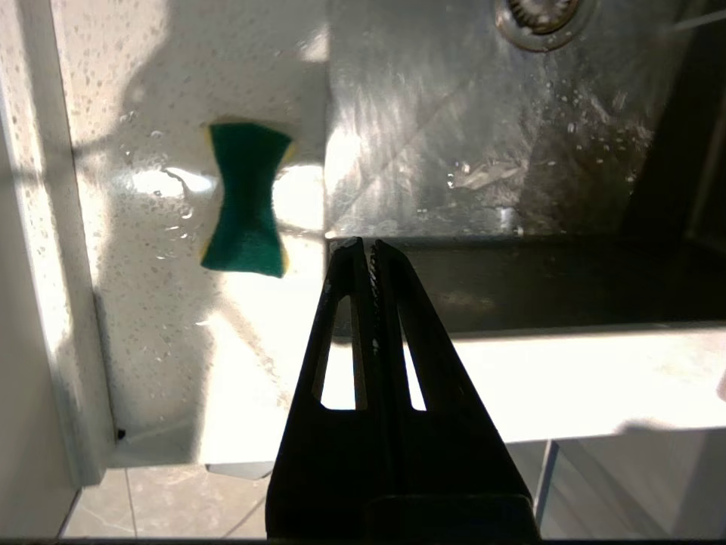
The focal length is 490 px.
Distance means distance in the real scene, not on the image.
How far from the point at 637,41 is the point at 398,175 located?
313 mm

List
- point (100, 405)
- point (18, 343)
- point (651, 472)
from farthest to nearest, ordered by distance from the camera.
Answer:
point (651, 472) → point (100, 405) → point (18, 343)

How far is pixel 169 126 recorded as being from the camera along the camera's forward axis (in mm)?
310

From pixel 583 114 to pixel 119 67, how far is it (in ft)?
1.691

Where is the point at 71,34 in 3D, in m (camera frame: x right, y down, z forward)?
(-0.172, -0.140, 0.278)

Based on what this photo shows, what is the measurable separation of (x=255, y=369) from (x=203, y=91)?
0.675 ft

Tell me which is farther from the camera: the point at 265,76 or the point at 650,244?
the point at 650,244

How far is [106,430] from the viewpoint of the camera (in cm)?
34.2

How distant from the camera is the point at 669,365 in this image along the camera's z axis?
455mm

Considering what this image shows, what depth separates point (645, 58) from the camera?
1.953ft

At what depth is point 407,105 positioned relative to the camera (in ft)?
1.800

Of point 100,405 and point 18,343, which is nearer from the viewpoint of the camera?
point 18,343

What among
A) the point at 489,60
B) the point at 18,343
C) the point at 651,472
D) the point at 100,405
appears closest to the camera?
the point at 18,343

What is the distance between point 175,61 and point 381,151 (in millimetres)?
293

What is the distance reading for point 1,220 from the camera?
24.1cm

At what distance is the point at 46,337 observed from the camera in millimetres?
289

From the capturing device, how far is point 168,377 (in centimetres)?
36.5

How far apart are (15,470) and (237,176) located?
208 millimetres

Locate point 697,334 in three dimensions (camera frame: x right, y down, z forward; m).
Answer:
(0.288, 0.054, 0.447)

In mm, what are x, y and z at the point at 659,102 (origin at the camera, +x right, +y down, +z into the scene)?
(349, -201, 610)

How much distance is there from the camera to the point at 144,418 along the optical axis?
36.3 cm

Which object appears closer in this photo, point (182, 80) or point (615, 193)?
point (182, 80)

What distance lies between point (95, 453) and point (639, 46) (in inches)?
26.96
